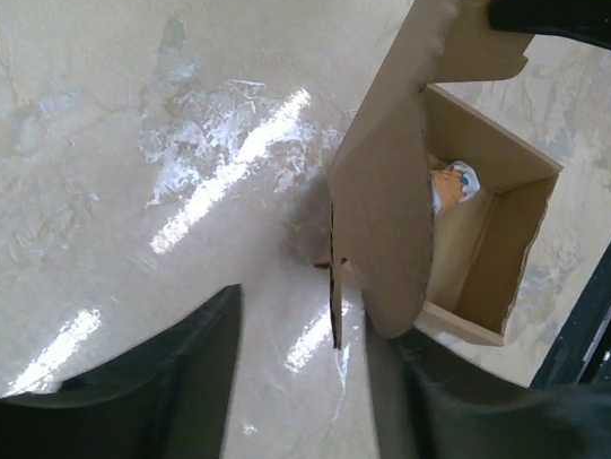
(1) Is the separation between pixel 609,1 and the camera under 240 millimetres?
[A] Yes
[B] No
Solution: [A]
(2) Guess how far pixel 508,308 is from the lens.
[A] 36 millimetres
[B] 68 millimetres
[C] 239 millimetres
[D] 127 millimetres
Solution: [C]
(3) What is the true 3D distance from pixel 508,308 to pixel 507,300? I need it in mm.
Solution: 5 millimetres
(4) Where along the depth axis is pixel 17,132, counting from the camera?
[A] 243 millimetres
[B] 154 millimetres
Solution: [A]
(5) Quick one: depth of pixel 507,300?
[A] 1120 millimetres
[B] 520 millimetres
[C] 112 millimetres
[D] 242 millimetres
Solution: [D]
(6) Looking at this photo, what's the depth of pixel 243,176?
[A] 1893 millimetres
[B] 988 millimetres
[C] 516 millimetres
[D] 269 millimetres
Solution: [D]
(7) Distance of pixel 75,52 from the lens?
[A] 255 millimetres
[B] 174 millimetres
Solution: [A]
